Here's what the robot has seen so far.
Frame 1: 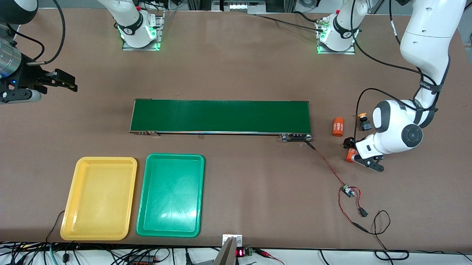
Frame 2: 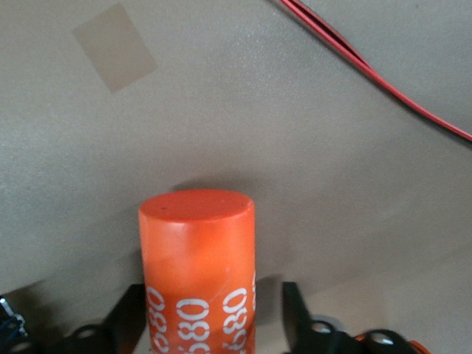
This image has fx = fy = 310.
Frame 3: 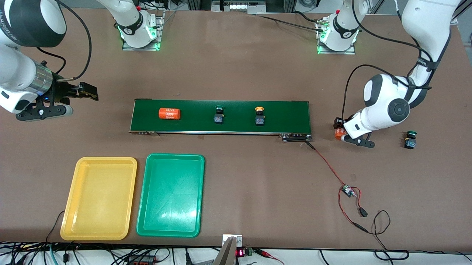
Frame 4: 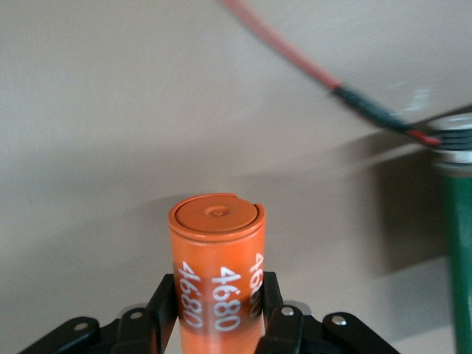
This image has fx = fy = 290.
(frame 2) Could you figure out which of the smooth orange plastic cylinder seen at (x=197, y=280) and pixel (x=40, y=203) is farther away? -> pixel (x=40, y=203)
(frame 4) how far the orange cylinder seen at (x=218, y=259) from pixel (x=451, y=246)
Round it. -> 14 centimetres
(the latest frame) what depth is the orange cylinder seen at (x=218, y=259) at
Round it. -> 12 centimetres
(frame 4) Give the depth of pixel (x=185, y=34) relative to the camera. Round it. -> 17 centimetres
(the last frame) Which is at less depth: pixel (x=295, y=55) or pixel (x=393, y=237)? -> pixel (x=295, y=55)
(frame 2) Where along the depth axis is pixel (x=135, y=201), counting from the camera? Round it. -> 14 centimetres
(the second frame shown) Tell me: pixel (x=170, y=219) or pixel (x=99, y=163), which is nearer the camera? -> pixel (x=170, y=219)
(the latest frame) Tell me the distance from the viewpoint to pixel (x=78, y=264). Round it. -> 20 centimetres
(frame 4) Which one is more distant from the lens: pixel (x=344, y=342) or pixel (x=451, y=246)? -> pixel (x=451, y=246)
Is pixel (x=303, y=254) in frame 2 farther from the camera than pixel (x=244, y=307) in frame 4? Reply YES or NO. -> YES
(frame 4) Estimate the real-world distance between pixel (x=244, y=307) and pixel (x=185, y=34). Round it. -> 15 centimetres
